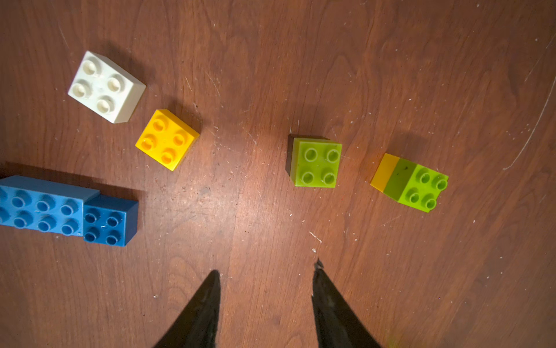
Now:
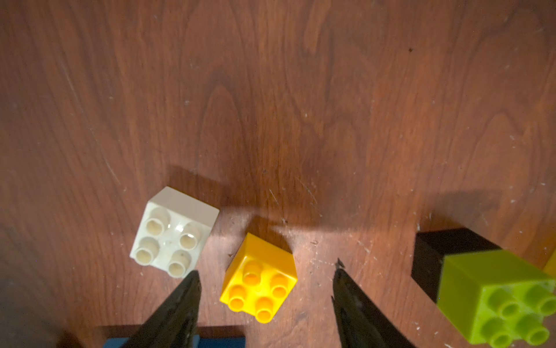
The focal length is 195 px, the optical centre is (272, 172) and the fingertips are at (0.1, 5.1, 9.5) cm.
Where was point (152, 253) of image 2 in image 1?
[85, 91]
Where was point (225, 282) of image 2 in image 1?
[141, 132]
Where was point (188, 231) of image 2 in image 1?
[114, 77]
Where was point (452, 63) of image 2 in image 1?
[311, 12]
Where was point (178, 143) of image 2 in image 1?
[118, 24]
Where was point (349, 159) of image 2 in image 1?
[243, 66]
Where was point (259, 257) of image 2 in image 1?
[167, 115]
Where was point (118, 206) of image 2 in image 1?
[64, 66]
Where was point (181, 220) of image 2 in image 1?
[109, 70]
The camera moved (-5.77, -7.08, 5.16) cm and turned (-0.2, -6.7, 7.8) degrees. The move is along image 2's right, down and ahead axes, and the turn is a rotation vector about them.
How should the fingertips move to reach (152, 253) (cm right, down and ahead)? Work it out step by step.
Same point in image 1: (85, 91)
Lens distortion: small, but non-square pixels can throw off triangulation
Depth by eye ≈ 9.4 cm
Right of the camera ≈ -5.8 cm
Down from the camera ≈ 3.6 cm
Offset = (right, down, depth) − fingertips = (-5.8, 3.6, 9.4) − (0.1, 5.1, 9.5) = (-5.9, -1.5, -0.1) cm
Between the fingers? no
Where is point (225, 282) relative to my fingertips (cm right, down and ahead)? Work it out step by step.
Same point in image 1: (141, 132)
Lens distortion: small, but non-square pixels can throw off triangulation
Depth by eye ≈ 11.1 cm
Right of the camera ≈ -2.7 cm
Down from the camera ≈ 5.8 cm
Offset = (right, down, depth) − fingertips = (-2.7, 5.8, 11.1) − (0.1, 5.1, 9.5) = (-2.8, 0.7, 1.6) cm
Between the fingers? maybe
